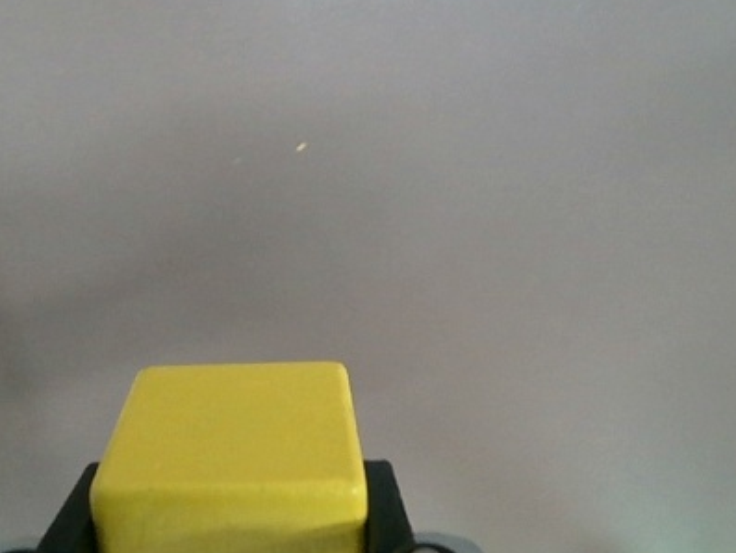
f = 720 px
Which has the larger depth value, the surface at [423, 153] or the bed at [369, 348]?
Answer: bed not found
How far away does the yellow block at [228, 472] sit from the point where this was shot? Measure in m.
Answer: 0.128 m
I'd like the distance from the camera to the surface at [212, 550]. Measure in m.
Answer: 0.126 m
